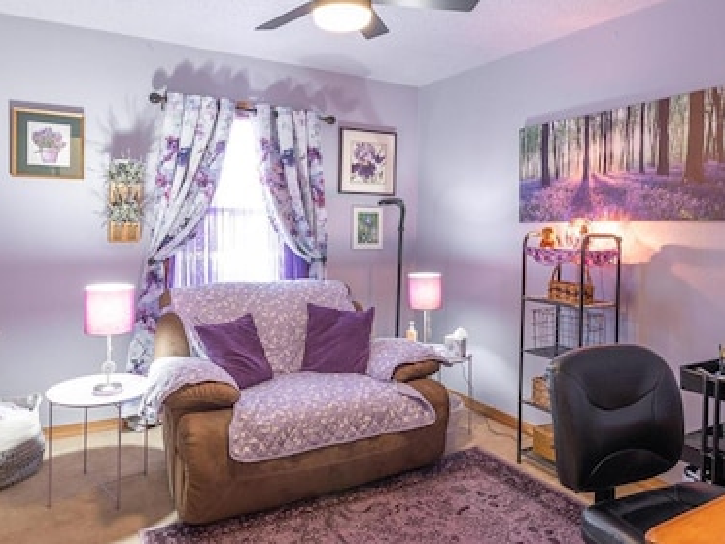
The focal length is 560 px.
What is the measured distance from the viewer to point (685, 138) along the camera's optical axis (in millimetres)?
2893

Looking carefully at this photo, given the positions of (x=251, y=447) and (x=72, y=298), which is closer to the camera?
(x=251, y=447)

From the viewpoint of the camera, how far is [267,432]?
8.26 ft

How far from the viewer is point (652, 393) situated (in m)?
2.02

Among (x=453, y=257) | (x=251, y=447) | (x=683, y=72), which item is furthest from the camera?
(x=453, y=257)

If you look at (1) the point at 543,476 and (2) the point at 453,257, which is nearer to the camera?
(1) the point at 543,476

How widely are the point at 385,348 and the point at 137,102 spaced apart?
228cm

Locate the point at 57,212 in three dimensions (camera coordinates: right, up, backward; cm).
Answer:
(-191, 37, -343)

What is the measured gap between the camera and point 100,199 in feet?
11.6

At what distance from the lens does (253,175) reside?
4093mm

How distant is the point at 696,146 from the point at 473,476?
205 cm

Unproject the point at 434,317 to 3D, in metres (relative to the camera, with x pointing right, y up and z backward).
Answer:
(0.59, -0.37, -4.71)

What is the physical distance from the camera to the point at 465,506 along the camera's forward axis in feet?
9.09

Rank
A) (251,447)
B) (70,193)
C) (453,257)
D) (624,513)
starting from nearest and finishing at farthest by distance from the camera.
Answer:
(624,513) < (251,447) < (70,193) < (453,257)

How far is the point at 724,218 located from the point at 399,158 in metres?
2.50

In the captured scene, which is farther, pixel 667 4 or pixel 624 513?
pixel 667 4

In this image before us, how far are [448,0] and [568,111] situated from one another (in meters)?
1.52

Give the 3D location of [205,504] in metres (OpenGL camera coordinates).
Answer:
(-0.69, -1.00, -2.45)

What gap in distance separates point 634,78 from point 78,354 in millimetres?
3710

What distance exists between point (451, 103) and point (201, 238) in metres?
2.19

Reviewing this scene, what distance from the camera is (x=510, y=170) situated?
3901 millimetres

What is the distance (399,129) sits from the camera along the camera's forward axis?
4.67 meters

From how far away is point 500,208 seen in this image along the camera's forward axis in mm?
3996
